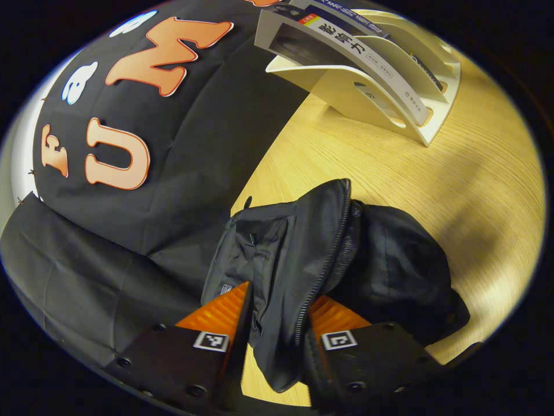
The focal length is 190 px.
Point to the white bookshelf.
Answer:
[418, 77]

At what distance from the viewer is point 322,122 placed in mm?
375

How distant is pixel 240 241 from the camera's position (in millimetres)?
355

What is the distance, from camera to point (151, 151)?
50.3 centimetres

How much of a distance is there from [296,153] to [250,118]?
0.245 metres

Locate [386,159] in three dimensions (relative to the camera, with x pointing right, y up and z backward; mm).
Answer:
(144, 72, -203)

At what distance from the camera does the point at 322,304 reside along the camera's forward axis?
9.9cm

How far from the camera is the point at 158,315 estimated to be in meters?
0.586

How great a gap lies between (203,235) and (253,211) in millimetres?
555

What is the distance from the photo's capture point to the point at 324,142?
1.125 ft

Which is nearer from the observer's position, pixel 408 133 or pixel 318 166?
pixel 408 133

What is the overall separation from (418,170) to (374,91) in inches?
4.24

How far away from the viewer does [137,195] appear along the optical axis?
59.3 centimetres

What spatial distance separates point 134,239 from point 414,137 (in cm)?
109.1

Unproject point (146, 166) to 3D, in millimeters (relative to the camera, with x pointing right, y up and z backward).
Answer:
(-469, 174, -534)

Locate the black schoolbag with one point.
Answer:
[326,260]

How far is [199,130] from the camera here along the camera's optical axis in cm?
51.2

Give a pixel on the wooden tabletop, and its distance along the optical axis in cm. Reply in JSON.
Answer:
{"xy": [419, 190], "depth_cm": 15.3}

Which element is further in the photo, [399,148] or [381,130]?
[381,130]

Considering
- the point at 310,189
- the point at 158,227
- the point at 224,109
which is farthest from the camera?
the point at 158,227
